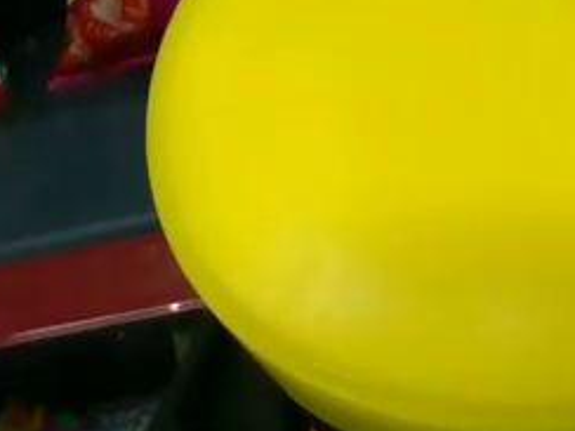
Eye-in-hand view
Could you estimate how far the spot at [15, 114] is from the camera? Use a full sentence.
Answer:
By my estimate, the spot at [15, 114] is 50.5cm from the camera.
Tell me the distance from the viewpoint to the spot at [90, 60]. Use a full sentence.
Answer:
The estimated depth of the spot at [90, 60] from the camera is 50.6cm.
In terms of distance to the camera, which is greater: the spot at [104, 418] or the spot at [109, 147]? Use a full sentence.
Answer:
Of the spot at [104, 418] and the spot at [109, 147], the one with the larger depth is the spot at [104, 418].
Less than 30cm between the lens and the spot at [88, 102]?
Answer:
No
camera to the spot at [128, 78] distance pls
Use a full sentence.
Answer:
The depth at the spot at [128, 78] is 50.2cm.
what is distance of the spot at [38, 236] to the camera
Use a full sentence.
Answer:
The camera sees the spot at [38, 236] at a depth of 36.9cm.
Between the spot at [104, 418] and the spot at [38, 236], how far is it? Use a full sentence.
Answer:
The actual distance between the spot at [38, 236] and the spot at [104, 418] is close to 46.1cm.
Estimate, in the real 3D scene, the distance from the spot at [15, 114] to the spot at [88, 102]. Use a full sentence.
Answer:
The distance of the spot at [15, 114] from the spot at [88, 102] is about 5.1cm.
